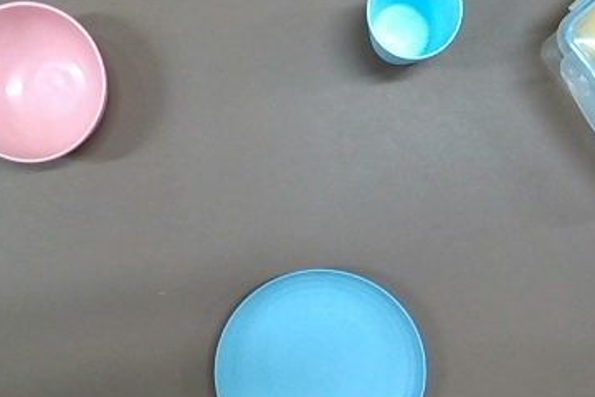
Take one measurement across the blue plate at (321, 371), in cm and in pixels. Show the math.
True size ≈ 20.5 cm
Edge pixels: (214, 373), (427, 373)
Size in the image = 427 - 214 = 213 px
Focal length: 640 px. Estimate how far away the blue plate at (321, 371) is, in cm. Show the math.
Distance = focal length × true size / size in the image = 640 × 20.5 / 213 = 61.6 cm
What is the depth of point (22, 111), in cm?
58.4
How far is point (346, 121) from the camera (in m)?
0.601
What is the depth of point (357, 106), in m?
0.599
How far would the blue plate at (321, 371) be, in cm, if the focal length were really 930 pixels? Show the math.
Distance = focal length × true size / size in the image = 930 × 20.5 / 213 = 89.5 cm
